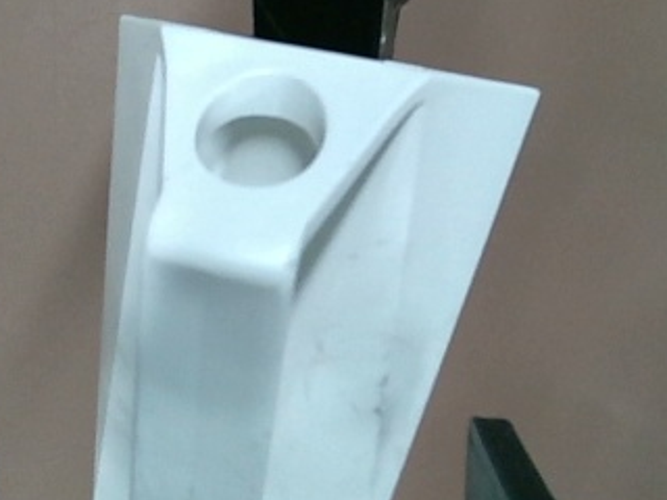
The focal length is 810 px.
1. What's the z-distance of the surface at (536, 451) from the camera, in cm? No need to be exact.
~63 cm.
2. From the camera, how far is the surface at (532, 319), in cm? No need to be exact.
~63 cm.
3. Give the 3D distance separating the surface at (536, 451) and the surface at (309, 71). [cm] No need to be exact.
~51 cm.
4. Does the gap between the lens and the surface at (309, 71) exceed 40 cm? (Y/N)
N.
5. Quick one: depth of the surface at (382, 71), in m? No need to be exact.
~0.18 m.
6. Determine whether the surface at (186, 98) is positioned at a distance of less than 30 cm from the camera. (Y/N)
Y.
